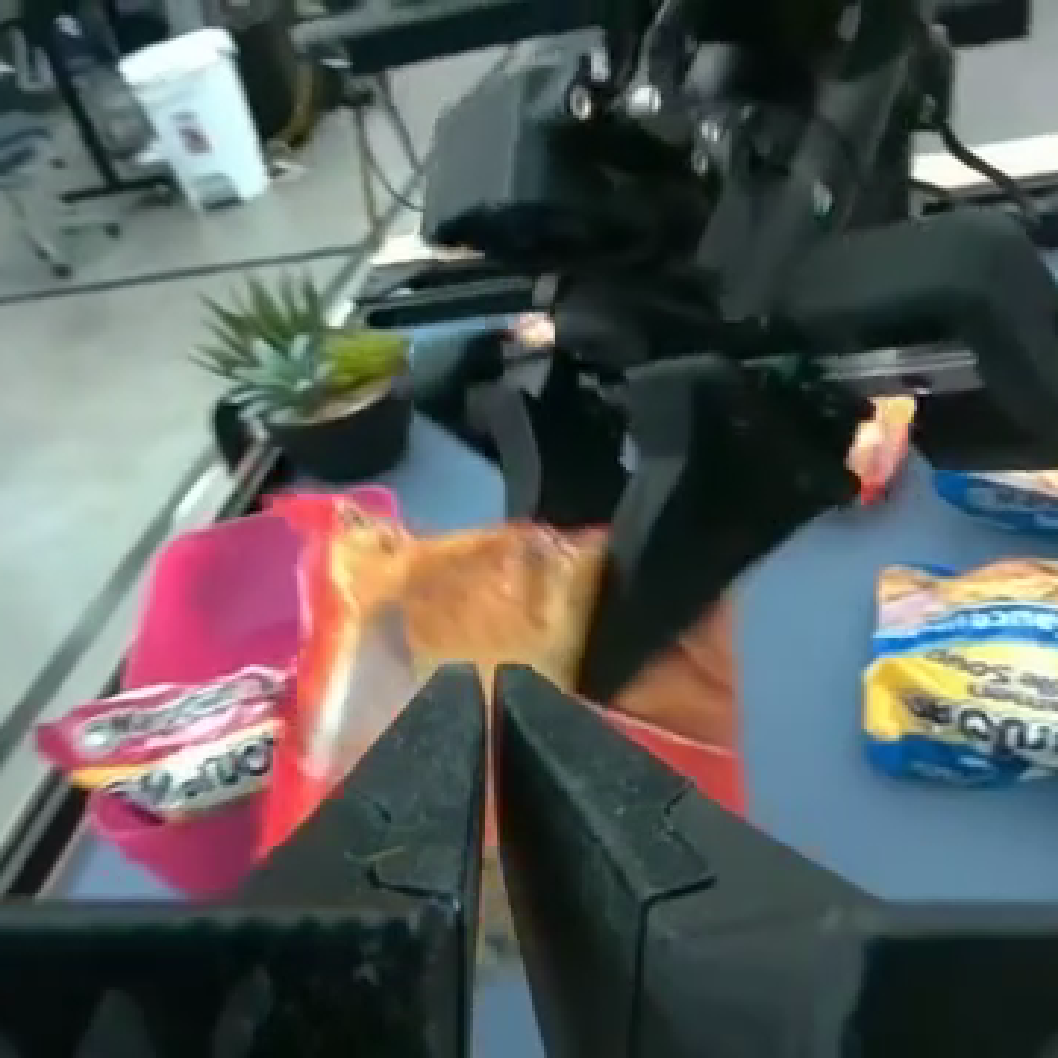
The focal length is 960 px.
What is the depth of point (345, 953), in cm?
3.5
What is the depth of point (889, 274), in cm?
17.4
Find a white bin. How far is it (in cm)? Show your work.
Pixel: (177, 74)
Opposite edges: (158, 132), (249, 108)
Apparent size = √((249 - 158)² + (132 - 108)²) = 94 px
Real size ≈ 39.3 cm
Depth = focal length · real size / apparent size = 960 · 39.3 / 94 = 401.4 cm
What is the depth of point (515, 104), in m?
0.207
